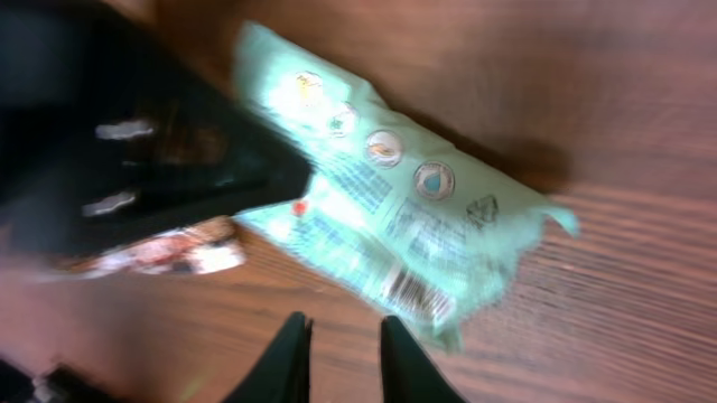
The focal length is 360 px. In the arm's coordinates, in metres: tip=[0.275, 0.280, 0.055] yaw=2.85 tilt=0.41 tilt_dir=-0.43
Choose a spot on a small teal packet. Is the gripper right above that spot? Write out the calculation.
Small teal packet: at (411, 223)
Where the gripper would land: (401, 258)
Gap right in the image ≈ 0.003 m
Gap up in the image ≈ 0.014 m
Image right, in the arm's axes = (cos(yaw), sin(yaw)) = (cos(2.85), sin(2.85)) = (-0.958, 0.287)
Image up, in the arm's axes = (-sin(yaw), cos(yaw)) = (-0.287, -0.958)
Move = gap right * image right + gap up * image up = 0.003 * (-0.958, 0.287) + 0.014 * (-0.287, -0.958) = (-0.007, -0.013) m
Target = tip + move = (0.275, 0.280) + (-0.007, -0.013) = (0.268, 0.267) m
Length of the move = sqrt((-0.007)^2 + (-0.013)^2) = 0.015 m
Lined up (within 0.02 m)? 0.015 < 0.02, so yes
